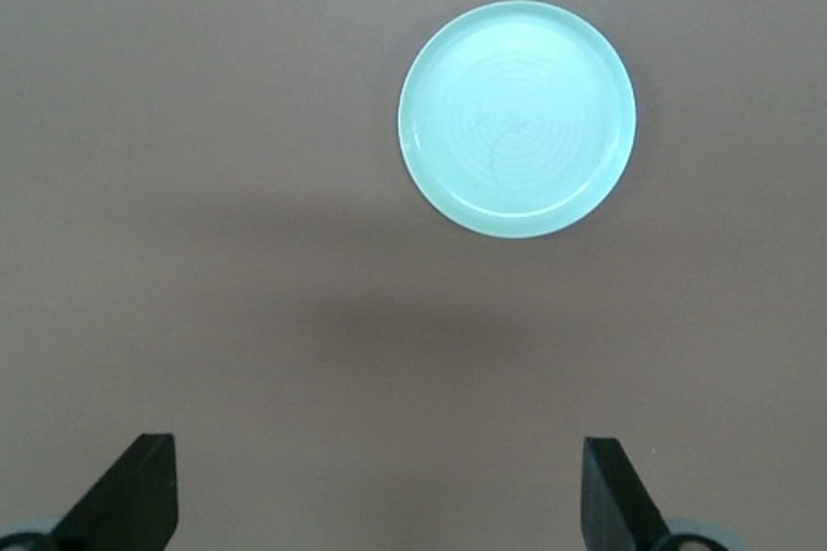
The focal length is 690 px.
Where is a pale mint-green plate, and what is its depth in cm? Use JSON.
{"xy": [516, 100], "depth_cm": 54.8}
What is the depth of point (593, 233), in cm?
56.8
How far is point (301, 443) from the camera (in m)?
0.612
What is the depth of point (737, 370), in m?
0.584
